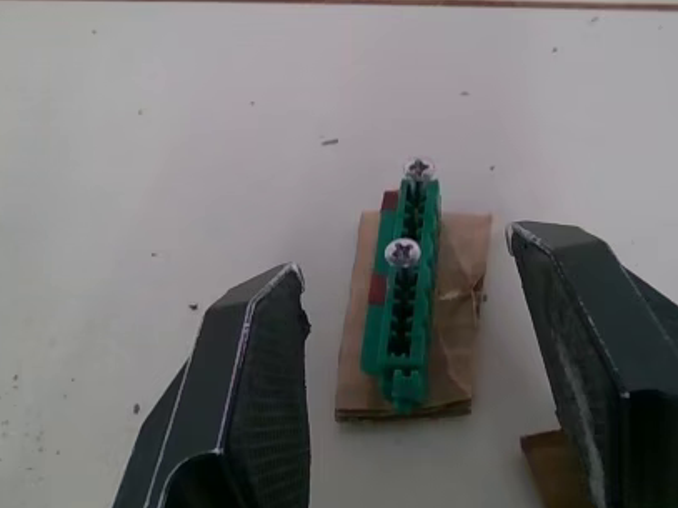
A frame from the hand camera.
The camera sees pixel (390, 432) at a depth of 11 centimetres.
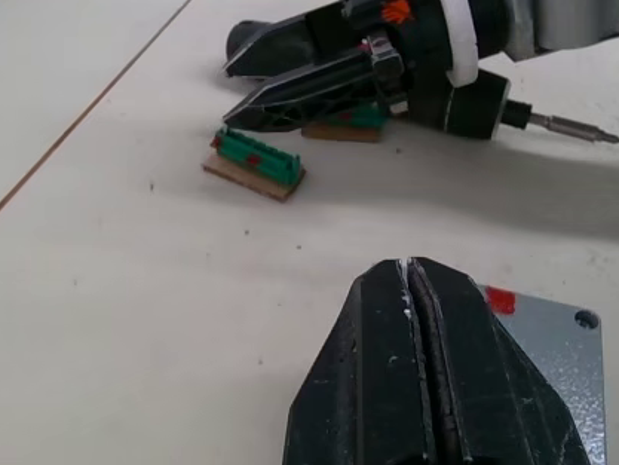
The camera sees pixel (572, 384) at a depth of 17 centimetres.
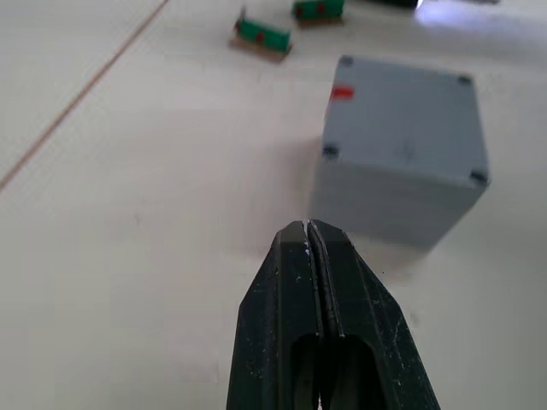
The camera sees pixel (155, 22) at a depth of 29 centimetres.
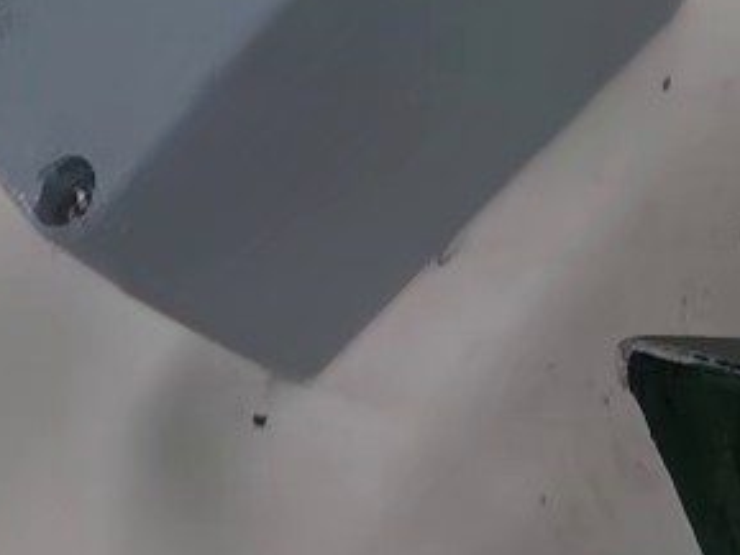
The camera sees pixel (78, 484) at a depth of 14 centimetres.
